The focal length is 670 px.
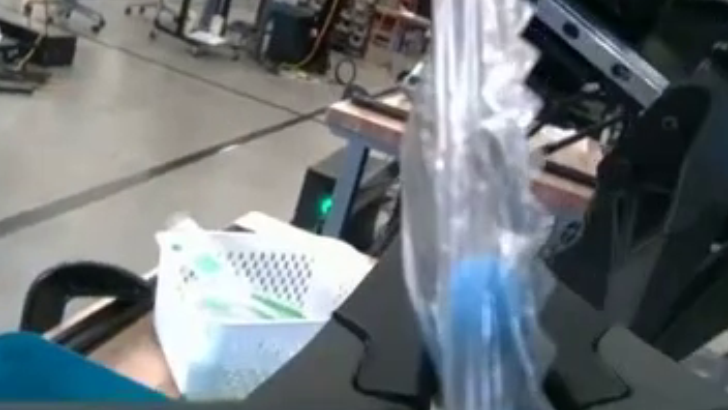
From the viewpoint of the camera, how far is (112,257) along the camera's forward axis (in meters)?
2.460

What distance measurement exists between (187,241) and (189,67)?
503.5 cm

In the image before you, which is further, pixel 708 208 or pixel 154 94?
pixel 154 94

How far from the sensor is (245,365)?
0.521m

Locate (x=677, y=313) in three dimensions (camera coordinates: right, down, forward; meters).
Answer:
(0.078, 0.027, 0.167)

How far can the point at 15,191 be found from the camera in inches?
107.89

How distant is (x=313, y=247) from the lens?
26.90 inches

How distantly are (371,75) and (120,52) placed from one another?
197.9 centimetres

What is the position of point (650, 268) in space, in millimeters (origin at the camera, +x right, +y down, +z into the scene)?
(73, 16, 168)

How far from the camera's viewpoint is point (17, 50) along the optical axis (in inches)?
159.29

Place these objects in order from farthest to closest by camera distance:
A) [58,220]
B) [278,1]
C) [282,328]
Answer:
[278,1]
[58,220]
[282,328]

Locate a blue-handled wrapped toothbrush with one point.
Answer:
[468,228]

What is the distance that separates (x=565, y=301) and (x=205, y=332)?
0.448 metres

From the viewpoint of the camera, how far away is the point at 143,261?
2.507 meters

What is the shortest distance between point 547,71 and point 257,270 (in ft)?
1.543

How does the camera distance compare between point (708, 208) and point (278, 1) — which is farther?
point (278, 1)

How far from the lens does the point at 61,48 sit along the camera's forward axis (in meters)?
4.429

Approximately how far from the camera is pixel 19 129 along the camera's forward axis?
3.390 m
